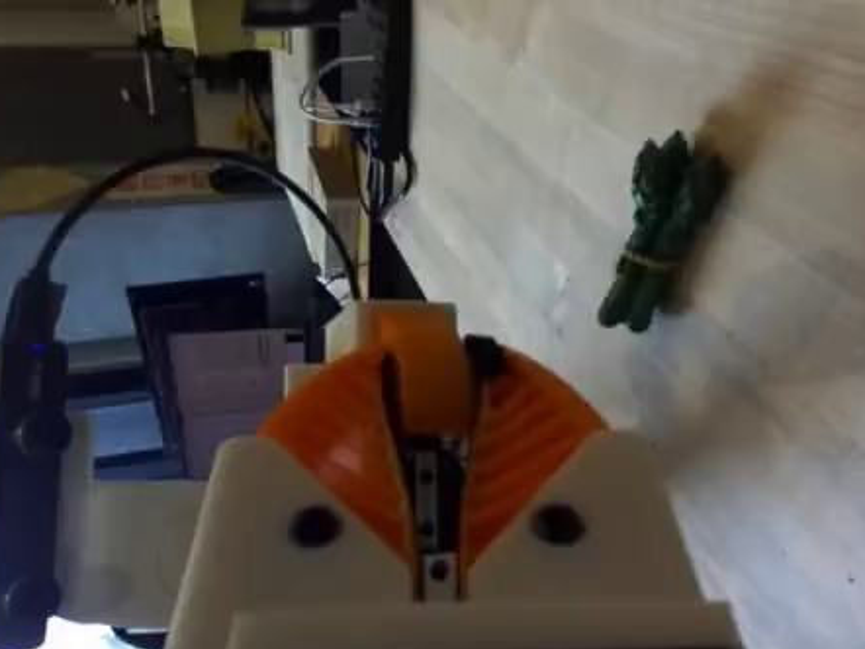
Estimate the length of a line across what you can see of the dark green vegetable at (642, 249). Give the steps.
Real size ≈ 9.1 cm
Endpoints: (605, 325), (692, 150)
Apparent size = √((692 − 605)² + (325 − 150)²) = 195 px
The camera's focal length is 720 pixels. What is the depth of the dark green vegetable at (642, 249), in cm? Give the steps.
Depth = focal length × real size / apparent size = 720 × 9.1 / 195 = 33.6 cm
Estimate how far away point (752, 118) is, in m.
0.281
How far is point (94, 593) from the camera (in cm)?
28.1
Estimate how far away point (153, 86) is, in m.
3.382
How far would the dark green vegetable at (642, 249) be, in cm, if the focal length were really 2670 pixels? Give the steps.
Depth = focal length × real size / apparent size = 2670 × 9.1 / 195 = 124.6 cm
